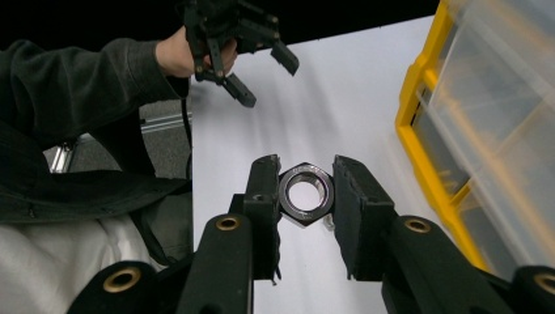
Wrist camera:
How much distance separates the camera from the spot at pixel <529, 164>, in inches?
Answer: 8.4 in
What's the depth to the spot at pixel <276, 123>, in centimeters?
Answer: 44.6 cm
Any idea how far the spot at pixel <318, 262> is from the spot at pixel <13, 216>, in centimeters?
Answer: 34.2 cm
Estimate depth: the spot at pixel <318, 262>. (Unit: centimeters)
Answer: 32.6 cm
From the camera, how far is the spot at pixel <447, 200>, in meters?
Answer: 0.324 m
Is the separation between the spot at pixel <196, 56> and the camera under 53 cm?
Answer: yes
